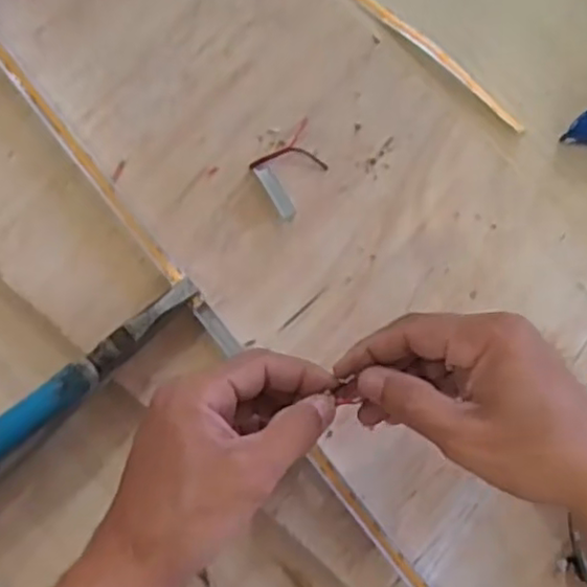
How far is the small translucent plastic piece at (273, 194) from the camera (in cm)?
42.0
